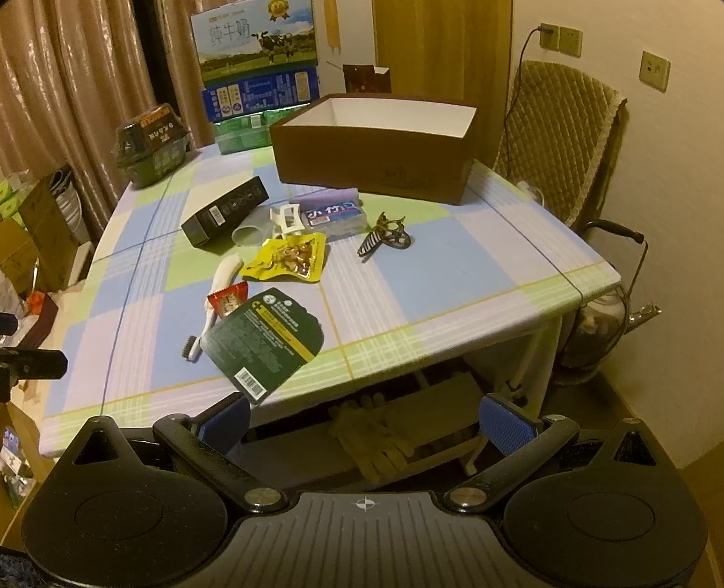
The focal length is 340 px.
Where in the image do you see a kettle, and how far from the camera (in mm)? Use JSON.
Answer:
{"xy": [599, 330], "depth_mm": 567}

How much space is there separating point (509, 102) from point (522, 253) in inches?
30.93

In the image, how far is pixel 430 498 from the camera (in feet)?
0.180

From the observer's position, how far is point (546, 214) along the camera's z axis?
1.622 ft

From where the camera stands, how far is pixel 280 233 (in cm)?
46.4

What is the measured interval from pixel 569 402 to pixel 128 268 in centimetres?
124.9

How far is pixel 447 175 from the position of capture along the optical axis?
19.59 inches

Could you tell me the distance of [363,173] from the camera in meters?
0.542

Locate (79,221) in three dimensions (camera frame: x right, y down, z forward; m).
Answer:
(-1.249, -0.341, 1.154)

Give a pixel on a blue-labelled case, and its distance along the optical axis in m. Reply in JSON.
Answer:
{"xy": [335, 216], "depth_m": 0.463}

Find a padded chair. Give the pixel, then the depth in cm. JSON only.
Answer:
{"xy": [562, 143], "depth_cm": 80.2}

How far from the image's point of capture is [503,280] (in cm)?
39.4

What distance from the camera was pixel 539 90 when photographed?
2.626 feet

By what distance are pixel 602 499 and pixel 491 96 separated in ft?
4.011

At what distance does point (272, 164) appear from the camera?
67.6cm

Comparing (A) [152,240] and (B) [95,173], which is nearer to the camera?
(A) [152,240]

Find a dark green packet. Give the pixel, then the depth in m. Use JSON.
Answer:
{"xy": [265, 339], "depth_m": 0.326}

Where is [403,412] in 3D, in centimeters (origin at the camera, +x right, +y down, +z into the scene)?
(8.4, 23.9, 67.5)

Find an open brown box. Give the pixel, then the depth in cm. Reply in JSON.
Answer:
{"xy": [372, 161], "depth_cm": 52.0}

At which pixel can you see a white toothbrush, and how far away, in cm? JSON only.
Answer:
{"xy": [223, 275], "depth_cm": 41.2}

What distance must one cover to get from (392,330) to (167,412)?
0.794ft

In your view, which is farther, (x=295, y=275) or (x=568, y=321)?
(x=568, y=321)

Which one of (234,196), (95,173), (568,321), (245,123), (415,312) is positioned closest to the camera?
(415,312)
